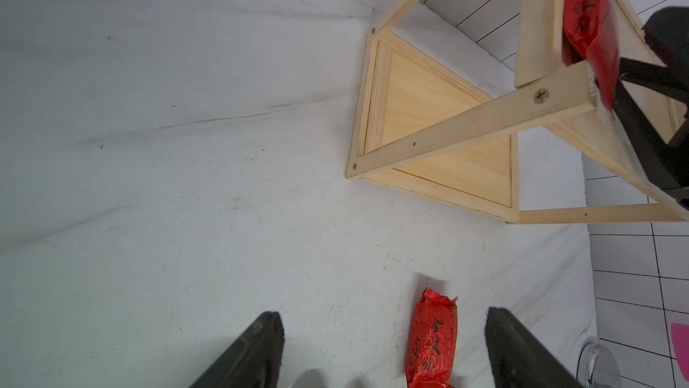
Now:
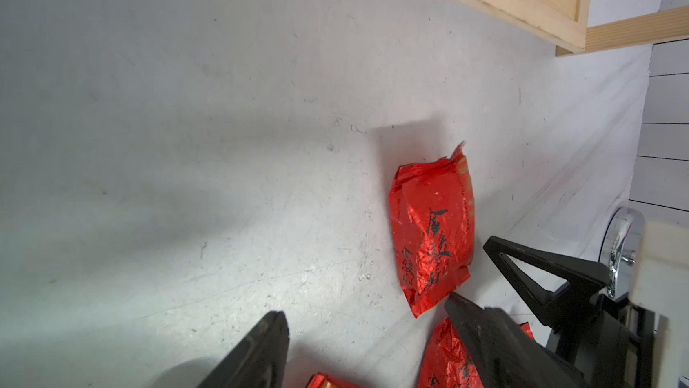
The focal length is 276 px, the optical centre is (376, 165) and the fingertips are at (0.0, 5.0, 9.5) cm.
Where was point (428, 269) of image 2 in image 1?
[426, 355]
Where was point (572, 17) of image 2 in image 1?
[508, 206]
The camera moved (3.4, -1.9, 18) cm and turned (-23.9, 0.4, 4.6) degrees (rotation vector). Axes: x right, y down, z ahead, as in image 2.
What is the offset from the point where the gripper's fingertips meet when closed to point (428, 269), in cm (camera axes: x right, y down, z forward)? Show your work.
Same point in image 1: (426, 355)
Lens distortion: small, but non-square pixels can throw off triangulation
Depth by eye ≈ 15.9 cm
Right of the camera ≈ 3.0 cm
Down from the camera ≈ 5.7 cm
Offset = (right, down, depth) - fingertips = (3.0, 5.7, 15.9) - (0.0, 5.0, 9.5) = (3.0, 0.7, 6.4) cm
If I closed now, would that point be between the fingertips? no
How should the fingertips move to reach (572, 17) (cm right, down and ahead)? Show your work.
Same point in image 1: (508, 206)
Lens distortion: small
With the camera's turn undone = (508, 206) rotated by (23.9, -0.4, -4.6) degrees = (508, 78)
Disparity in x = 508 - 572 = -64 px
Pixels from centre = 508 - 376 = 132 px
Depth = (focal length × move right - pixels from centre × move ahead) / disparity = (276 × 3.4 - 132 × 18) / (-64) = (938.4 - 2376) / (-64) = -1437.6 / (-64) = 22.5 cm
Right of the camera ≈ 15.9 cm
Down from the camera ≈ -11.3 cm
Offset = (right, down, depth) - fingertips = (15.9, -11.3, 22.5) - (0.0, 5.0, 9.5) = (15.9, -16.3, 13.0) cm
If I closed now, would that point be between the fingertips? no
